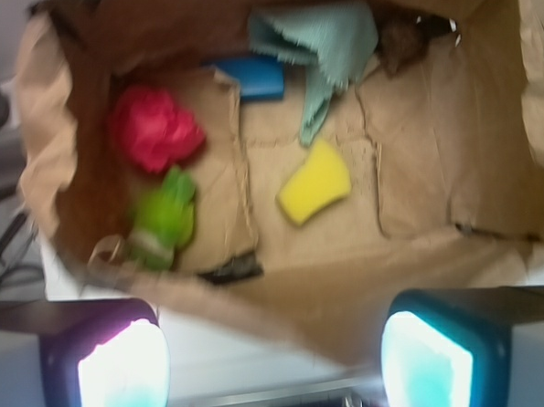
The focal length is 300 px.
[request] Is the surface at (x=223, y=213) or the surface at (x=58, y=172) the nearer one?
[reply] The surface at (x=58, y=172)
[request] Length of the straight line joining the surface at (x=32, y=142) and the surface at (x=323, y=129)? Roughly is fine. Say it as you would aloud.
[reply] Nineteen centimetres
[request] Seen from the camera, which is farther off, the surface at (x=377, y=255) or the surface at (x=32, y=142)?
[reply] The surface at (x=377, y=255)
[request] Please report the distance between the lens and the surface at (x=323, y=129). Roughly is fine. Say it as you would aloud.
[reply] Twenty-four centimetres
[request] Tell me the distance from the viewpoint to the surface at (x=162, y=258). Roughly is fine. Say it as you would aloud.
[reply] Twenty centimetres
[request] What depth does the camera see the surface at (x=460, y=233) at? Roughly is fine. Say it as you would aloud.
[reply] Twenty-two centimetres
